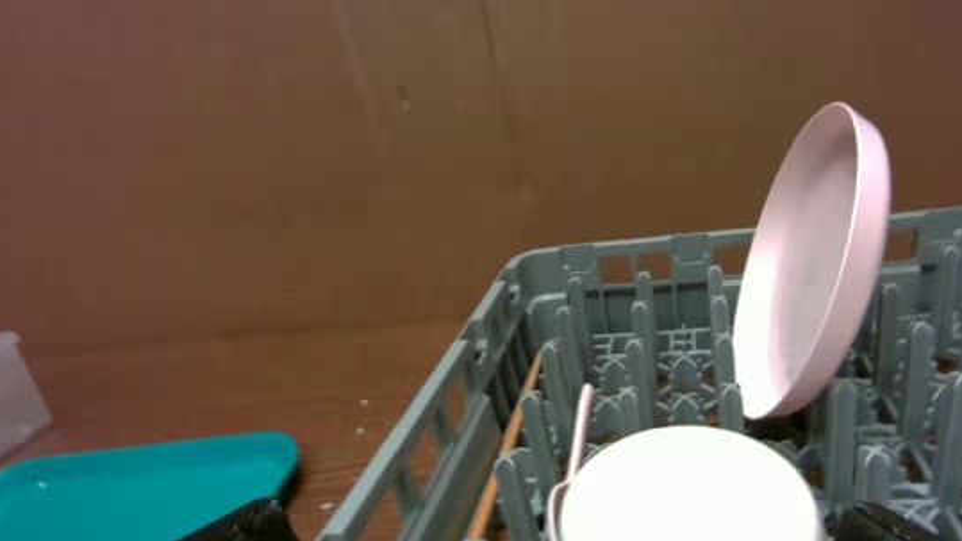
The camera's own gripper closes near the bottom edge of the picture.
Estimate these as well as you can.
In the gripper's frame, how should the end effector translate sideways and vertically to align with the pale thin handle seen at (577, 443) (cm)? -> 0.8 centimetres to the right; 14.5 centimetres down
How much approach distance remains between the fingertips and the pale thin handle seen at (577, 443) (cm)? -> 22.0 centimetres
